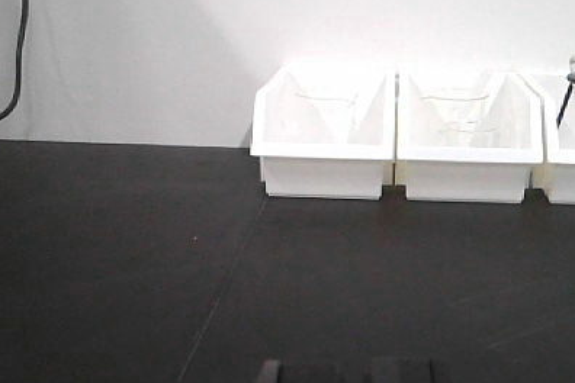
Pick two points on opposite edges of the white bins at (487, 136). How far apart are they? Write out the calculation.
Real size ≈ 15.0 cm
Edges: (398, 136), (542, 136)
Size in pixels = 542 - 398 = 144 px
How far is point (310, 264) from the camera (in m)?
0.625
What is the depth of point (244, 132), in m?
0.971
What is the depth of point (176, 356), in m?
0.486
